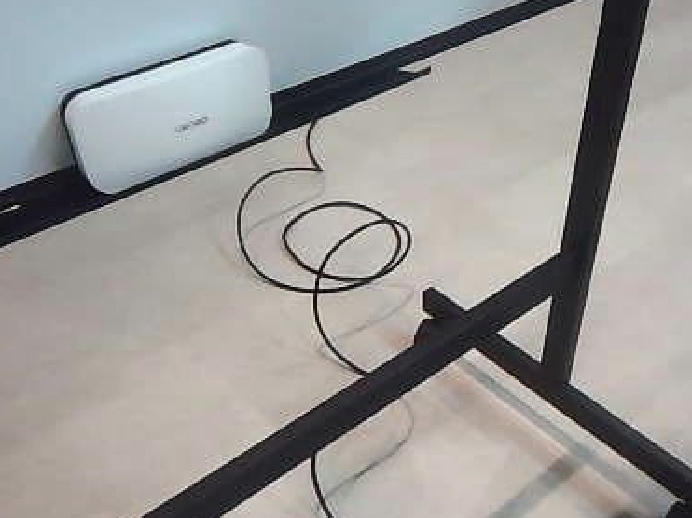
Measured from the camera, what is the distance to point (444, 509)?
112.4cm

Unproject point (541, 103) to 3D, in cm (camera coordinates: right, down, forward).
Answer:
(46.1, -36.6, 199.5)

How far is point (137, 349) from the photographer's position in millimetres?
1402

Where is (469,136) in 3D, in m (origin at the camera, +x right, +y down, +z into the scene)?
(0.274, -0.271, 1.889)

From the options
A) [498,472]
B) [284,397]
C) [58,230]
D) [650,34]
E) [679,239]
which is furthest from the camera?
[650,34]

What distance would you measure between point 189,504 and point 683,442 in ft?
2.533

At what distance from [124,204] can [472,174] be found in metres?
0.706

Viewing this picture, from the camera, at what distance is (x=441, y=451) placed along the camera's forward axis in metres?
1.201

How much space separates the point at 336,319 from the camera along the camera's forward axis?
1.433 metres

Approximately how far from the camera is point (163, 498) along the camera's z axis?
116.7cm

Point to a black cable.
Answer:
(334, 272)

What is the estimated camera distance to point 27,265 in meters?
1.592

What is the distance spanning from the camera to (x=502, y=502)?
44.35 inches

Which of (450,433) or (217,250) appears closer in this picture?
(450,433)

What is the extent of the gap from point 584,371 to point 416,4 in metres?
0.823

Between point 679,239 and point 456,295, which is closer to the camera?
point 456,295

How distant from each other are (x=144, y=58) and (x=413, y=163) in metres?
1.314

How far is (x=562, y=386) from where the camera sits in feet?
3.777
